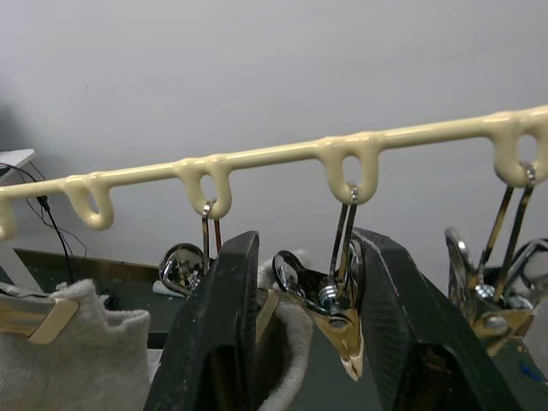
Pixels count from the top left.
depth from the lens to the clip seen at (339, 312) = 9.7 cm
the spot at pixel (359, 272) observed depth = 8.8 cm
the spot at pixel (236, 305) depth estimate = 6.5 cm
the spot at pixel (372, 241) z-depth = 8.6 cm
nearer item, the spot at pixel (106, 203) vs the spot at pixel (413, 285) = the spot at pixel (413, 285)
